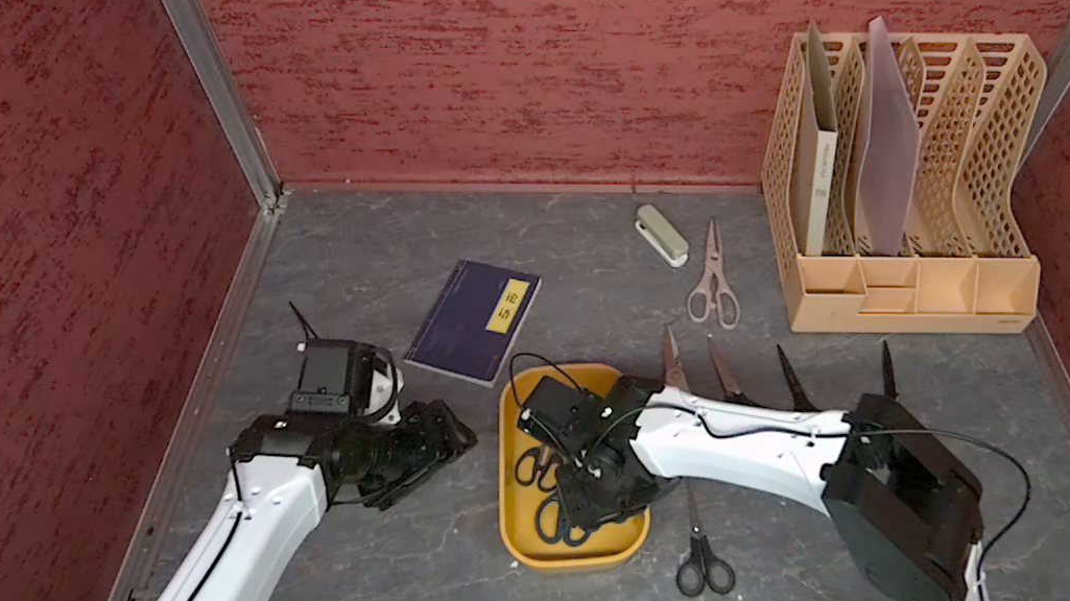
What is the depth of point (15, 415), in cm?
72.9
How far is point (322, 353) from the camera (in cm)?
67.0
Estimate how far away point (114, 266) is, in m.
0.884
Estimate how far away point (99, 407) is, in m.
0.861
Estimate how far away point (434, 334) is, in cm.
104.6
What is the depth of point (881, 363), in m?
1.031
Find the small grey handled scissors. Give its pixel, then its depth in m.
(704, 569), 0.853 m
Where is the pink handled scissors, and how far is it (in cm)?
(715, 298), 108.4 cm
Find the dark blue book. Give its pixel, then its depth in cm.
(468, 333), 104.6 cm
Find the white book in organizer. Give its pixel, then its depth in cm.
(822, 138), 88.0 cm
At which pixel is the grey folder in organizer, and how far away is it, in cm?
(886, 169), 104.7 cm
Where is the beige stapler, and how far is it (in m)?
(650, 225), 1.147 m
